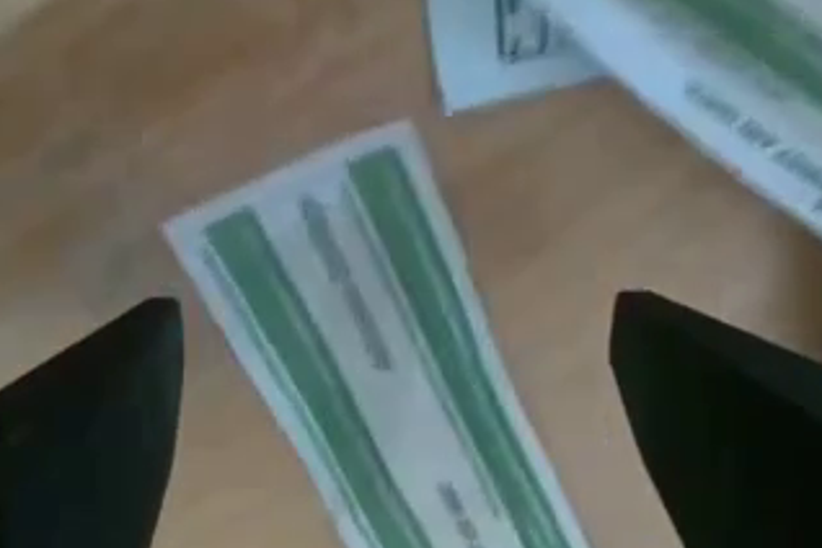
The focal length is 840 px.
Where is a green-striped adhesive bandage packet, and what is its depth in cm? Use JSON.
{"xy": [321, 254], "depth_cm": 10.4}
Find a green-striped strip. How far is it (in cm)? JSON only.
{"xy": [378, 171], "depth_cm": 10.1}
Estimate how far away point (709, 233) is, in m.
0.109
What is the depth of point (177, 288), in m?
0.104
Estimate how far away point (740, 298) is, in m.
0.113
